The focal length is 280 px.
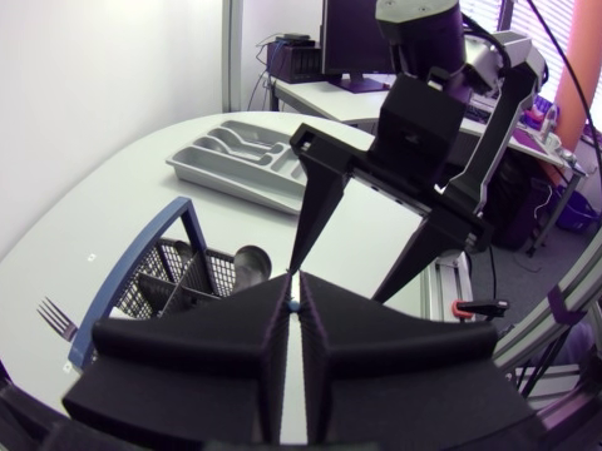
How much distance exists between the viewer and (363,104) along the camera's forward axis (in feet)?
3.939

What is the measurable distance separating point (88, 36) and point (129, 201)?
19.18 inches

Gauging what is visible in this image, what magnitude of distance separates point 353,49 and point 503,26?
1709mm

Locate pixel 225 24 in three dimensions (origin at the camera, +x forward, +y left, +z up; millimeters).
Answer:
(783, 263, 696)

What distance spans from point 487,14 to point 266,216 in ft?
8.486

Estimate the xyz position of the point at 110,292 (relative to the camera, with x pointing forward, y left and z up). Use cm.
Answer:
(18.3, 14.8, -5.6)

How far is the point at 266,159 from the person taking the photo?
0.689 m

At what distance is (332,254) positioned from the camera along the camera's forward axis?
1.720 feet

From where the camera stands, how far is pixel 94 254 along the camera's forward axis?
458 mm

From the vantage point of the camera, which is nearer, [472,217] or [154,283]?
[472,217]

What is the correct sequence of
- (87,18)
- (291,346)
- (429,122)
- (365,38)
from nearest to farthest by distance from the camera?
(429,122) < (291,346) < (87,18) < (365,38)

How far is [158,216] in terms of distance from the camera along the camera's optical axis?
25.5cm

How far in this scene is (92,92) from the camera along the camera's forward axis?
577 millimetres

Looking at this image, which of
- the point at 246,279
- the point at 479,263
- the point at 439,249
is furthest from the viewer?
the point at 479,263

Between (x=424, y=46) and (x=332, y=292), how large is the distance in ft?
0.521

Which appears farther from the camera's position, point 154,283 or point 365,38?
point 365,38

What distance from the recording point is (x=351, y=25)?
108.3cm

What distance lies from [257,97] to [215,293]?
4.755 feet

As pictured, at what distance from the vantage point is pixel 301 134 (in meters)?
0.203

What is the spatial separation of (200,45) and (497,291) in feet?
6.486

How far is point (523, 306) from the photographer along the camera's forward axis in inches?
48.63

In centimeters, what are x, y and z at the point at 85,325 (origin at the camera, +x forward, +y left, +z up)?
(16.2, 16.3, -8.0)

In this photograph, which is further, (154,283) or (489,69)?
(154,283)
